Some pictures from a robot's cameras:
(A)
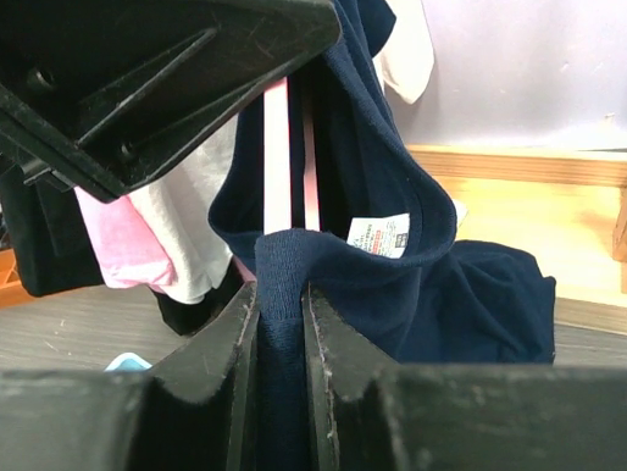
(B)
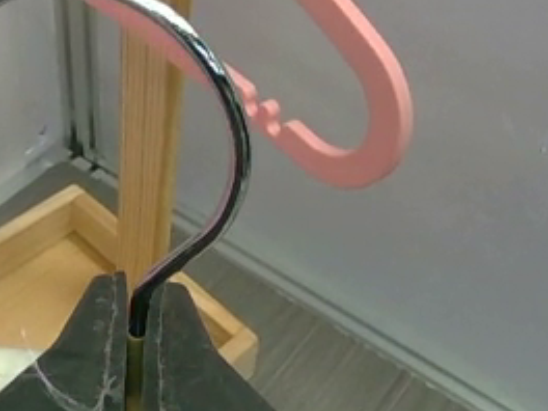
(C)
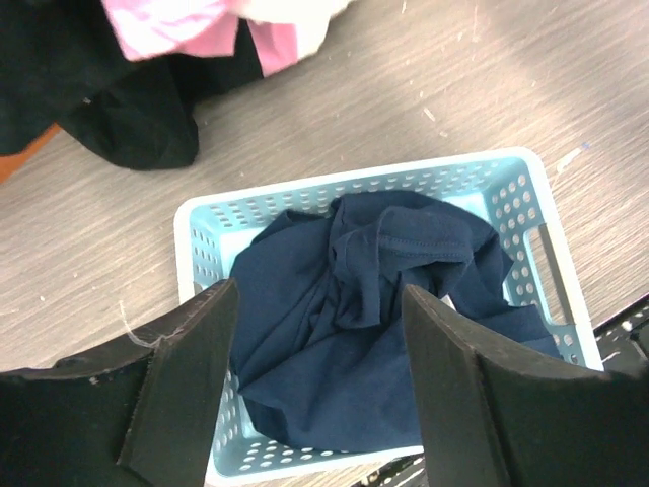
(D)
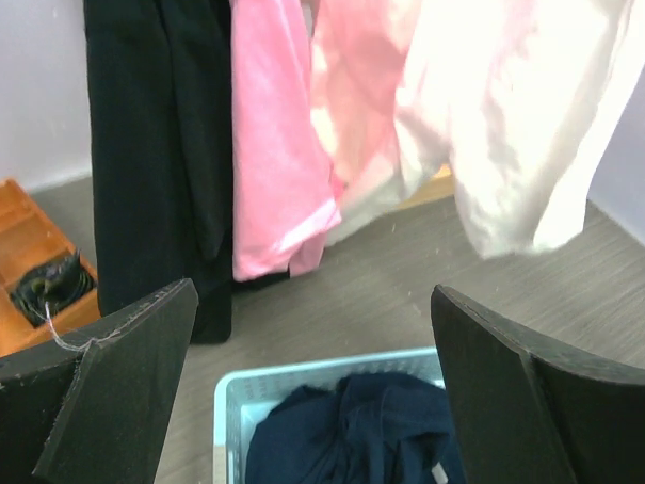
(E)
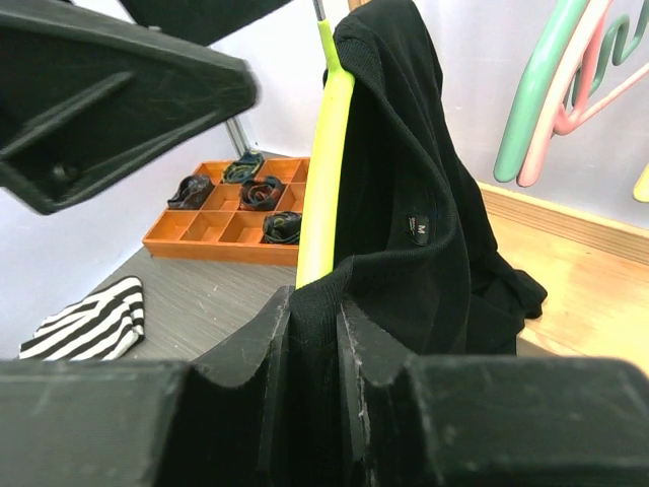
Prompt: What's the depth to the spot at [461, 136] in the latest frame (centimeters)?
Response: 67cm

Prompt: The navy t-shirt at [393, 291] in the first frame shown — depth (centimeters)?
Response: 19cm

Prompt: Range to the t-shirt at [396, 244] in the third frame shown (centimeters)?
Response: 25cm

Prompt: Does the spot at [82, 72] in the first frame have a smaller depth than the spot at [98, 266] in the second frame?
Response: yes

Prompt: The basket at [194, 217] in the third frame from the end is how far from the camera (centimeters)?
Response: 32cm

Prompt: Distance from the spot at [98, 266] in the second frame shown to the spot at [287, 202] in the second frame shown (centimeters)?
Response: 19cm

